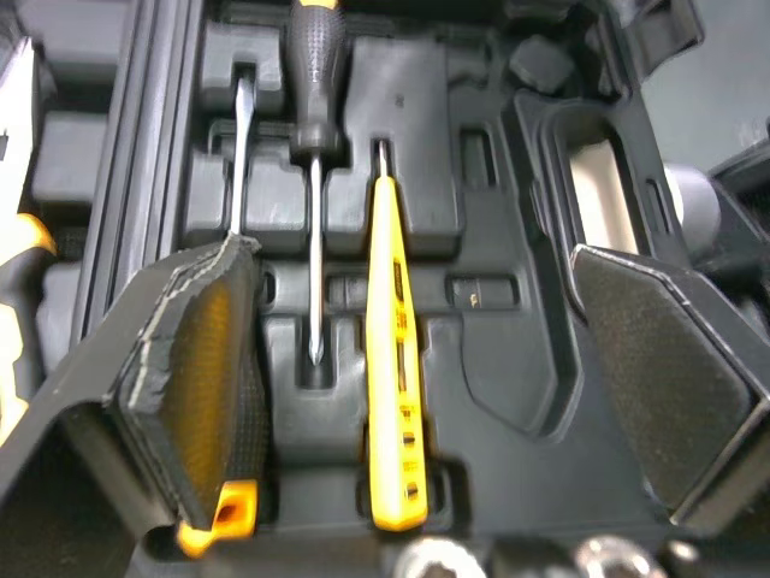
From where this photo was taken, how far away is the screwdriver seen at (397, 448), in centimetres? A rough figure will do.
The camera is 13 cm from the screwdriver seen at (397, 448).
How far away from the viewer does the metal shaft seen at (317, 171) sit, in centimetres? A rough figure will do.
17 cm.
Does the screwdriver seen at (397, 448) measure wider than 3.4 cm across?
No.
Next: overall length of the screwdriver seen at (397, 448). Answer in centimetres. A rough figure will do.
Best guess, 13 cm.
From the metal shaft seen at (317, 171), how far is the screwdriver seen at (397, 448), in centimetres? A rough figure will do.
They're about 10 cm apart.
